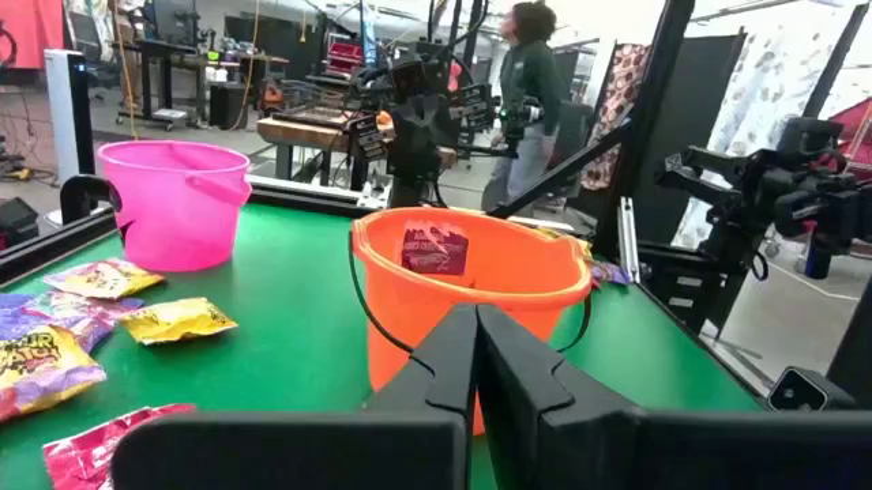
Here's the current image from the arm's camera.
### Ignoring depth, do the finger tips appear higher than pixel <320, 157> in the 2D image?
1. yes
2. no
2

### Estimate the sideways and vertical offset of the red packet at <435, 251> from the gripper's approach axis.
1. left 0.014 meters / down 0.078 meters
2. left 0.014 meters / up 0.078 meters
1

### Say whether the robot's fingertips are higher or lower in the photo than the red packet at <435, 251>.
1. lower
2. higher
1

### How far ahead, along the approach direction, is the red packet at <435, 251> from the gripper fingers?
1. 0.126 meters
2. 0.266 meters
2

